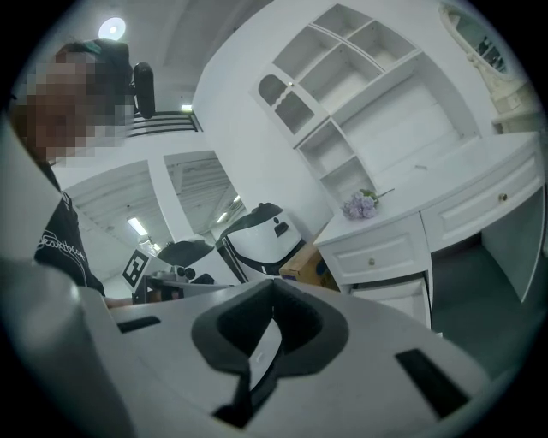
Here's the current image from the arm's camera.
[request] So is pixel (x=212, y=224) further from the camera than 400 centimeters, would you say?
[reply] Yes
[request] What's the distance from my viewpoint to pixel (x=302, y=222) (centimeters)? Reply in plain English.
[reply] The estimated depth of pixel (x=302, y=222) from the camera is 123.6 centimeters.
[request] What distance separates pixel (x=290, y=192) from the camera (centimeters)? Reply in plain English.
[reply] Measured from the camera, pixel (x=290, y=192) is 120.6 centimeters away.
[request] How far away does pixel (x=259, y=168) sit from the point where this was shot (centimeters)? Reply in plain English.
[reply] Along the camera's viewing axis, pixel (x=259, y=168) is 133.4 centimeters out.
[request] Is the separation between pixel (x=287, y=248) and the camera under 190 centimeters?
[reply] Yes
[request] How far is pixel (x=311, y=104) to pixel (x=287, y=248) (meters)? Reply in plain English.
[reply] The Euclidean distance from pixel (x=311, y=104) to pixel (x=287, y=248) measures 0.939 meters.
